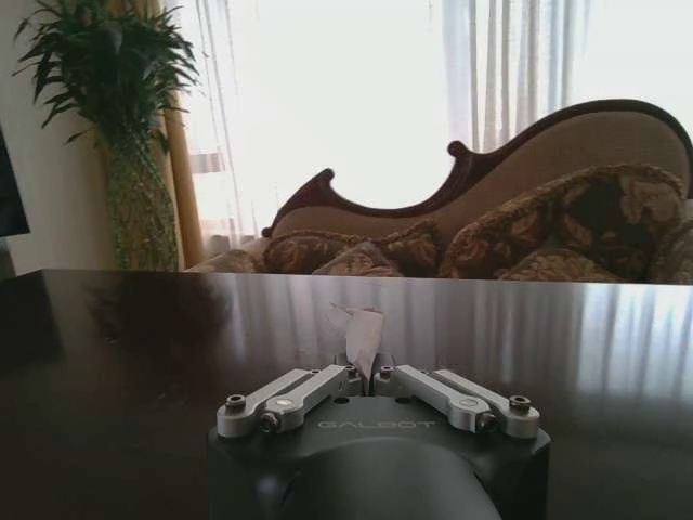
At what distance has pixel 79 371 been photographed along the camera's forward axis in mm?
380

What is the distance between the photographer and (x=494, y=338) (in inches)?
15.43

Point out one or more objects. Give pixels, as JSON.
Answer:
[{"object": "white crumpled paper scrap", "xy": [360, 333]}]

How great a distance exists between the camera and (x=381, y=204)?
2.397 m

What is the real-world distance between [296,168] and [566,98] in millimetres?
1457

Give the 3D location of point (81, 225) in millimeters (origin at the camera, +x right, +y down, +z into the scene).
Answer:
(-1641, -230, 2646)

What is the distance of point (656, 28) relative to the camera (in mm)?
1859

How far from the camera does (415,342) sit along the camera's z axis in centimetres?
39.4

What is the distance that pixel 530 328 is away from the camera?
0.406m

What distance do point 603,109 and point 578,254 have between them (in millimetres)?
549

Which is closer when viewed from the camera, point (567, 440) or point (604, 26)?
point (567, 440)

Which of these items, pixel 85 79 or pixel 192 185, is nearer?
pixel 85 79

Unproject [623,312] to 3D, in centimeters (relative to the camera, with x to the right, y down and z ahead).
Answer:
(28.5, 5.1, 42.6)

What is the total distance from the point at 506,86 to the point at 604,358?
206.9 centimetres

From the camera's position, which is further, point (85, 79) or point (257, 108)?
point (257, 108)

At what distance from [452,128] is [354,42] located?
0.687 m

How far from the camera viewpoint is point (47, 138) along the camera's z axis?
240.7 cm

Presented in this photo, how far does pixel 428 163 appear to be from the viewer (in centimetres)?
228.1
